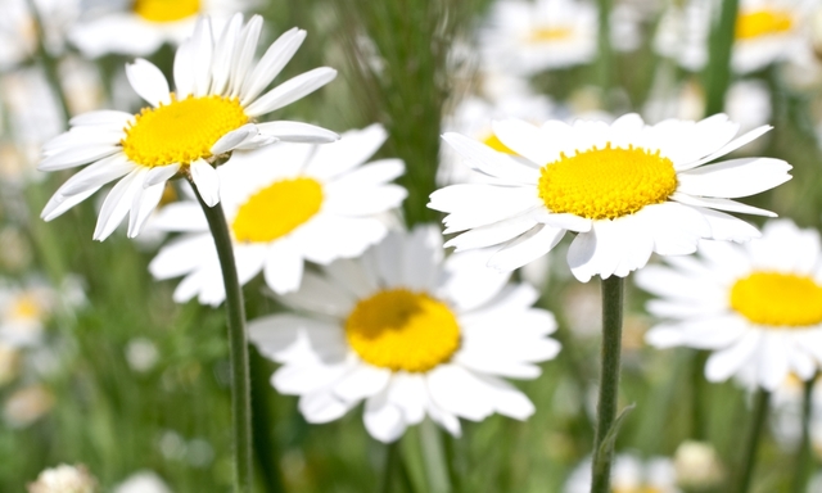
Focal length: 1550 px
Tell which of the daisy flower at pixel x=604, y=191 and the white daisy petal at pixel x=735, y=177 is physically bigger. the daisy flower
What's the biggest dimension of the yellow disc floret at pixel x=606, y=182 in centimetres? around 1.6 cm
the white daisy petal at pixel x=735, y=177, width
Answer in centimetres. around 0.4 cm
If I'm looking through this camera, how far away is the white daisy petal at pixel x=735, y=177 in centimetres? around 18.3 cm
Depth estimate for the yellow disc floret at pixel x=606, y=182, please. Answer in centimetres. around 18.1 cm
